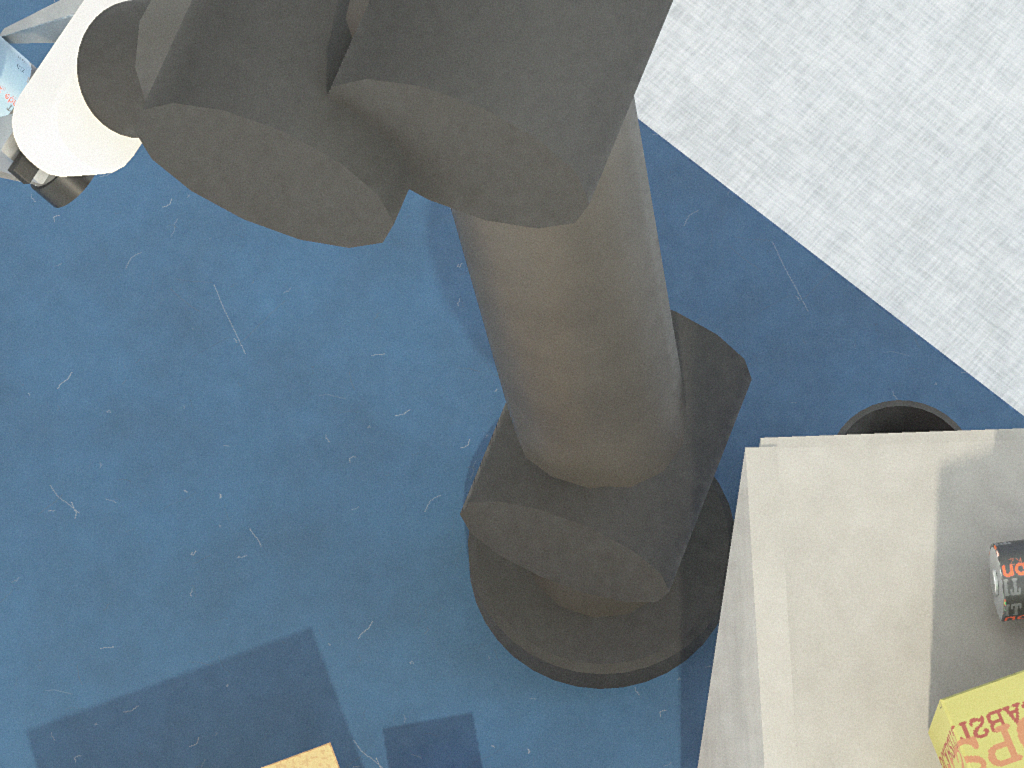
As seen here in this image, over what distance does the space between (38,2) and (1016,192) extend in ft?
3.47

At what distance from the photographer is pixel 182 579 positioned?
1923 mm

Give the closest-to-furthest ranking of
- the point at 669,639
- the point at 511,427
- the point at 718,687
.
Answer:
1. the point at 718,687
2. the point at 511,427
3. the point at 669,639

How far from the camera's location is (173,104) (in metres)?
1.35

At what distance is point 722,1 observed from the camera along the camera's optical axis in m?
2.94

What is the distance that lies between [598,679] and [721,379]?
0.707 ft

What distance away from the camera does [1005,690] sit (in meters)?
1.20

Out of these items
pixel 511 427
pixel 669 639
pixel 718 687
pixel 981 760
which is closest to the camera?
pixel 981 760

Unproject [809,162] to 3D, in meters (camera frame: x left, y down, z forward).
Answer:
(-0.227, -0.169, 2.888)

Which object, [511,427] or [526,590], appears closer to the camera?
[511,427]

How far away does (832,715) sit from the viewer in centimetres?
124.2

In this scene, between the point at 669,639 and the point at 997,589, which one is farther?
the point at 669,639

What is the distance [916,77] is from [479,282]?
1438 millimetres

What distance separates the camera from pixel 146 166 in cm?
200.3

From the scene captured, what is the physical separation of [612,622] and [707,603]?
48 millimetres

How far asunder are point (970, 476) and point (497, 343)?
0.35m

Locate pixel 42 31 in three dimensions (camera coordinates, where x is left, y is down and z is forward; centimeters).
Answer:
(20.0, -15.0, 161.3)

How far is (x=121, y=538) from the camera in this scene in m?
1.93

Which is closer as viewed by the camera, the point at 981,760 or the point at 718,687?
the point at 981,760

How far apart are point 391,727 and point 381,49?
0.64 m

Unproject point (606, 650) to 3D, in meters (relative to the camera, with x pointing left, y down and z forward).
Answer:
(-0.047, 0.132, 1.872)

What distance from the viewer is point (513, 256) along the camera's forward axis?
4.818ft

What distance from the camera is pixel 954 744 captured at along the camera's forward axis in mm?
1202
